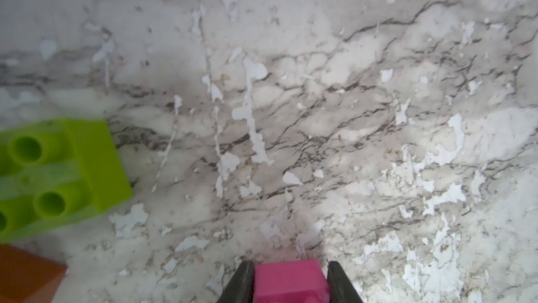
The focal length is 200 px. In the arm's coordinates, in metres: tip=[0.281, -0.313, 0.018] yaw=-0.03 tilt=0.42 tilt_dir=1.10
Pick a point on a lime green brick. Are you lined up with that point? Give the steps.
Lime green brick: at (61, 177)
Spot straight below the gripper: (286, 269)
Offset right in the image ~ -0.078 m
Offset up in the image ~ 0.047 m
Image right, in the arm's axes = (cos(yaw), sin(yaw)) = (cos(-0.03), sin(-0.03)) = (1.000, -0.030)
Image up, in the arm's axes = (-sin(yaw), cos(yaw)) = (0.030, 1.000)
Move = offset right * image right + offset up * image up = -0.078 * (1.000, -0.030) + 0.047 * (0.030, 1.000) = (-0.077, 0.049) m
Target = tip + move = (0.281, -0.313) + (-0.077, 0.049) = (0.204, -0.264) m
Length of the move = sqrt((-0.077)**2 + 0.049**2) = 0.091 m
Lined up (within 0.02 m)? 0.091 >= 0.02, so no
